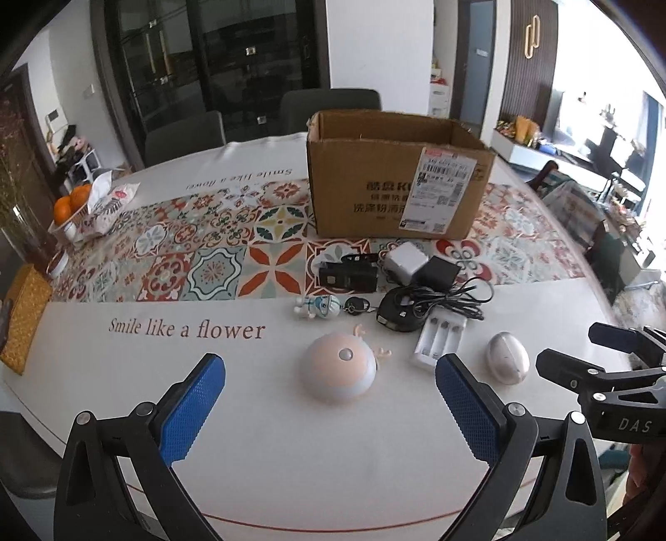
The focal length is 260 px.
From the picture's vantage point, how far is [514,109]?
64.92 inches

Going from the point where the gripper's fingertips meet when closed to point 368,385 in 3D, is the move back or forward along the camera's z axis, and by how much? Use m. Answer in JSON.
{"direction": "forward", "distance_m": 0.096}

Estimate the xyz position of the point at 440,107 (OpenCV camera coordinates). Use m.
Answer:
(1.587, -2.534, 2.807)

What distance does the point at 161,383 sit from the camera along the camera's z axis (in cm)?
24.5

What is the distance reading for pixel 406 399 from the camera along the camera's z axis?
0.756 feet

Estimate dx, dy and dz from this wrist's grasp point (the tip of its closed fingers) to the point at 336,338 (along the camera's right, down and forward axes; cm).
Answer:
(0.7, 1.9, 11.5)

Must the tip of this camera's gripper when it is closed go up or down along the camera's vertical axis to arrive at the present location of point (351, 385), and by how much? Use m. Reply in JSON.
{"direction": "down", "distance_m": 0.058}

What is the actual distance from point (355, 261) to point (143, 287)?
1.114 feet

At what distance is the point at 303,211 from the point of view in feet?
1.387

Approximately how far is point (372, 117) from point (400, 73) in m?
1.265

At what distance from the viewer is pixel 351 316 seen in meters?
0.294

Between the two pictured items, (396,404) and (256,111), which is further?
(256,111)

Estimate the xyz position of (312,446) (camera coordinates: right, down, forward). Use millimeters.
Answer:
(-17, 155, 207)

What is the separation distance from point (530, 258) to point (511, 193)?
0.727 feet

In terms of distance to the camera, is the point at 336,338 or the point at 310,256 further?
the point at 310,256

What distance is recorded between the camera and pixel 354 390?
0.219 metres

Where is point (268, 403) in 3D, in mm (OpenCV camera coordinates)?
(-63, 122, 235)

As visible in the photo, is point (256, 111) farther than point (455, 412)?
Yes

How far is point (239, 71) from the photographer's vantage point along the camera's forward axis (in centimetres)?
111.6

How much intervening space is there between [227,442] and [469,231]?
42.2 cm

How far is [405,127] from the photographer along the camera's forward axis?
0.350 metres

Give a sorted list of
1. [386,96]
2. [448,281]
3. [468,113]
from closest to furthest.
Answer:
[448,281], [386,96], [468,113]

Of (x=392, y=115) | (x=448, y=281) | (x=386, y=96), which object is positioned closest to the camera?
(x=448, y=281)

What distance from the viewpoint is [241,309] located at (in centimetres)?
30.7

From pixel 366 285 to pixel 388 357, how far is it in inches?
3.55

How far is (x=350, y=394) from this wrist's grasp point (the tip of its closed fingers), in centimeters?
11.2

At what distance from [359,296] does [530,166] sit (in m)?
2.736
